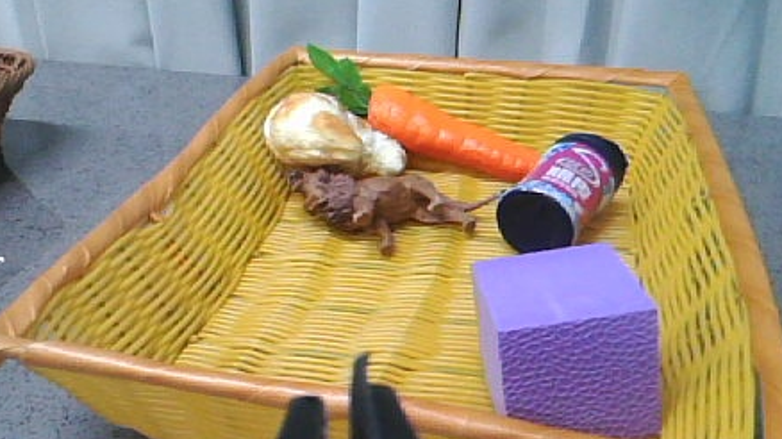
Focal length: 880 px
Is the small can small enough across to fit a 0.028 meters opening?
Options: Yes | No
No

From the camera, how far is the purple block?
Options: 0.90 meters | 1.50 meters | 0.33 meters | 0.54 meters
0.33 meters

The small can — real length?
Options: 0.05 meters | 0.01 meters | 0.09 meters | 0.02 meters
0.09 meters

